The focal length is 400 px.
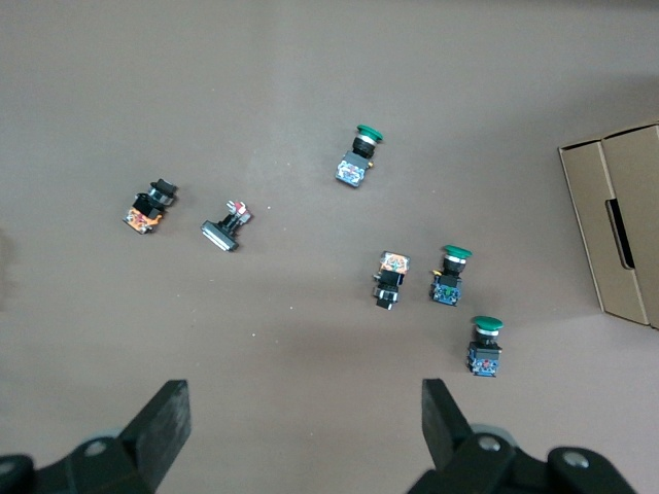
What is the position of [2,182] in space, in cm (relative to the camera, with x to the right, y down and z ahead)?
(-46.8, -9.4, 56.0)

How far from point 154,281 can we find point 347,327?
284mm

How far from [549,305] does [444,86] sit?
34.2 centimetres

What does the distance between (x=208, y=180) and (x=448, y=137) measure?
1.113 ft

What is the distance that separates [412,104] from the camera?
1.794 feet

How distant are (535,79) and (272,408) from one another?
59.5 cm

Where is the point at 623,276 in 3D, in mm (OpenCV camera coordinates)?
(369, 35, 500)

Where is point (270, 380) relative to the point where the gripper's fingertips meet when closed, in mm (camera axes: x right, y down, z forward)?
(-79, 132, 416)

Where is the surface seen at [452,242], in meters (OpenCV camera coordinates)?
(0.170, -0.009, 0.561)

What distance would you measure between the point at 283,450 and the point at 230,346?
17.5 cm

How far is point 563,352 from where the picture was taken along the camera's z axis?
571mm

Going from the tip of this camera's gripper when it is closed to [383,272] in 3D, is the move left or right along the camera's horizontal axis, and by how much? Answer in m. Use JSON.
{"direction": "right", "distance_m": 0.081}

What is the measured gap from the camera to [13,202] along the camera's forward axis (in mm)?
562

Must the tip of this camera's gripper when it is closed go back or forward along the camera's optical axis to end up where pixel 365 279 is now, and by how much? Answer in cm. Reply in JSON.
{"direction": "forward", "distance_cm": 40.2}

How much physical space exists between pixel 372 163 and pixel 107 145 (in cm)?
37.2

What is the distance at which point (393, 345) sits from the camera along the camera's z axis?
1.880ft

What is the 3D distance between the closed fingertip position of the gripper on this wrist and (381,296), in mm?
390

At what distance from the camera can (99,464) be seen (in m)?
0.100

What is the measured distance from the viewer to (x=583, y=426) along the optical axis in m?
0.578

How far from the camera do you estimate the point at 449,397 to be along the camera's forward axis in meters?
0.133

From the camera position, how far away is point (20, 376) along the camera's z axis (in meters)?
0.584

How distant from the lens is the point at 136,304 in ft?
1.881
